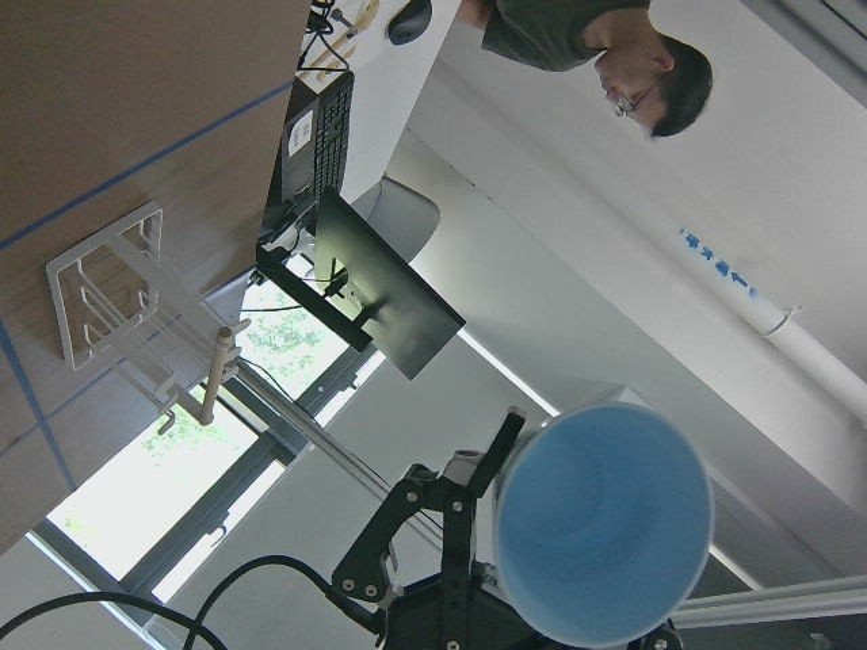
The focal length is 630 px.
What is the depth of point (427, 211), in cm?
230.2
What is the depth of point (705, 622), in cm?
95.7
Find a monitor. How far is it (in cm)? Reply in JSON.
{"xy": [374, 287], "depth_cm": 114.4}
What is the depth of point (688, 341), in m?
2.394
